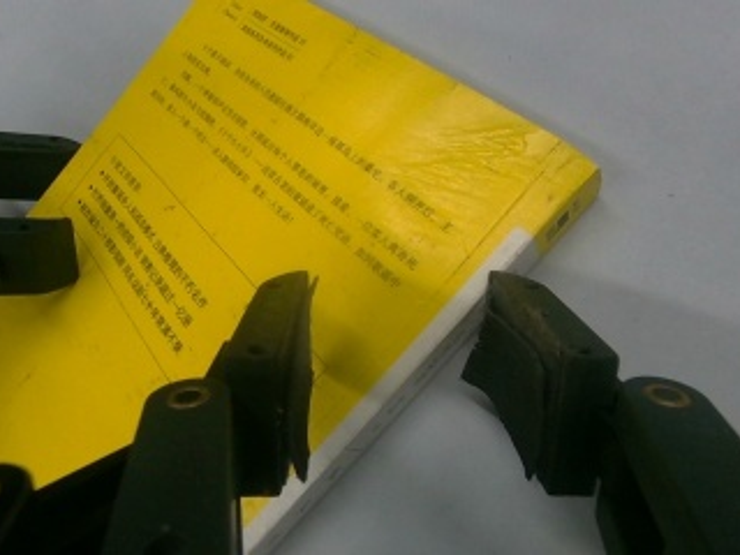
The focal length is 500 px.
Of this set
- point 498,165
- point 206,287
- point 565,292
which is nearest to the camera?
point 498,165

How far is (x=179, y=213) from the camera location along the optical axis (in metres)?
0.148

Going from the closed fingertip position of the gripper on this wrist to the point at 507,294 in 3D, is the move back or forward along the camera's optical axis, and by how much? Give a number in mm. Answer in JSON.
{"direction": "back", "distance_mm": 30}

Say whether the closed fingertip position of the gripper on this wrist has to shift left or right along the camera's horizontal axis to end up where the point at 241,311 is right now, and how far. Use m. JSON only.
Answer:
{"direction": "left", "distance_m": 0.035}

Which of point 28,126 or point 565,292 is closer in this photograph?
point 565,292

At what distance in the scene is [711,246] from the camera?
10.5cm

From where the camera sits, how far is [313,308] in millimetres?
100

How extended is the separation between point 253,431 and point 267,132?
8.6 centimetres

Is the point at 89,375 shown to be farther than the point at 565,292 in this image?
Yes

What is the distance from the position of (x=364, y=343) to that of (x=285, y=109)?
0.230ft

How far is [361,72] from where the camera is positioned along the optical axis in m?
0.119

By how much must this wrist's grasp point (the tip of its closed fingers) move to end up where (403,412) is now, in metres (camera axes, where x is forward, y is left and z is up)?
(0.007, -0.003, -0.025)

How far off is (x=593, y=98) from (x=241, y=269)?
99 mm

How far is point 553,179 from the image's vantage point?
90 mm

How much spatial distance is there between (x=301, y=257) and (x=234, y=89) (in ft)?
0.228

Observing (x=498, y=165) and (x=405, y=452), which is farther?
(x=405, y=452)

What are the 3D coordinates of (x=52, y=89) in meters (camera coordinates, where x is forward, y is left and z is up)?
(0.233, 0.152, 0.090)

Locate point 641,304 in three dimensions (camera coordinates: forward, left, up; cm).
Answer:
(10.7, -5.7, -0.6)

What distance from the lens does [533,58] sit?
0.135m

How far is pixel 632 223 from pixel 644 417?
6.2 cm

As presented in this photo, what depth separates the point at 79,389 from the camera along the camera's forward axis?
0.454ft

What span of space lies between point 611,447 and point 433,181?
2.14 inches

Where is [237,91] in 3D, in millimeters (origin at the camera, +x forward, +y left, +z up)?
(146, 39, 55)

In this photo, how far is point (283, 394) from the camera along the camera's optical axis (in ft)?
0.227

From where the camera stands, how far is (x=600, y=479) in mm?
72

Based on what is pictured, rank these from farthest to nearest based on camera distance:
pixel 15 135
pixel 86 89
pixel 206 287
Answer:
1. pixel 86 89
2. pixel 15 135
3. pixel 206 287

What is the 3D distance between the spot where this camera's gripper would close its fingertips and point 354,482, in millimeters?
43
